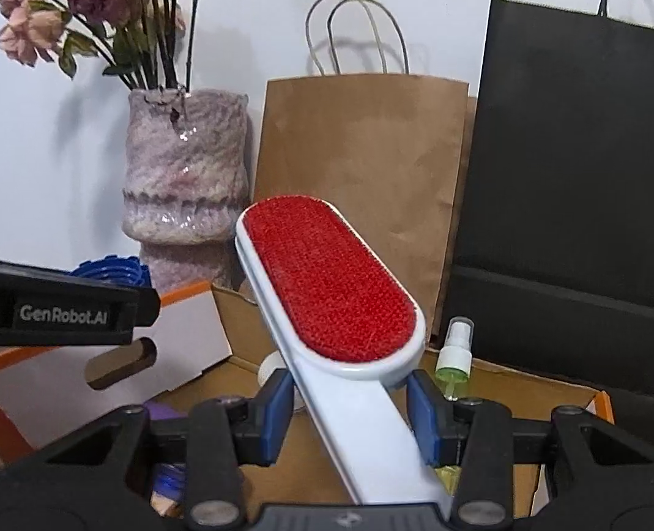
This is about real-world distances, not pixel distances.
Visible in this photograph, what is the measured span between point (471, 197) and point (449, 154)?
0.217 ft

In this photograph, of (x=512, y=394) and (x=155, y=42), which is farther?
(x=155, y=42)

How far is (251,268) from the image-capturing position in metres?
0.185

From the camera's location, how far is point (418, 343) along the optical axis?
0.473ft

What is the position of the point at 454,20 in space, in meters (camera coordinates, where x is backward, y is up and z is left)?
(-0.374, 0.233, -0.117)

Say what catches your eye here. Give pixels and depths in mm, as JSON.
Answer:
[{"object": "small green spray bottle", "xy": [454, 356], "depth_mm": 280}, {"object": "lint brush", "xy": [334, 286], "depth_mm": 165}]

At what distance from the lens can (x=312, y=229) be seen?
0.196m

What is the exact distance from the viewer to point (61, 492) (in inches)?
2.12

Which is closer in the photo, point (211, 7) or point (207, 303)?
point (207, 303)

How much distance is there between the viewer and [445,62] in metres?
0.389

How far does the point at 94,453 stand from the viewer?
0.243ft

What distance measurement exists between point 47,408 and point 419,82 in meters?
0.367

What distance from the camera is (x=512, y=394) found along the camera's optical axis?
0.283 m

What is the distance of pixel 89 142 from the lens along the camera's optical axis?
0.618 m

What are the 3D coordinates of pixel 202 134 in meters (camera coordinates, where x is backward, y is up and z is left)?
(-0.396, 0.120, 0.115)

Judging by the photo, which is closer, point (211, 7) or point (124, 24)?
point (124, 24)

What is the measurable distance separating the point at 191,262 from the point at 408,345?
338mm

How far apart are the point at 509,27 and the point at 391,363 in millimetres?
262
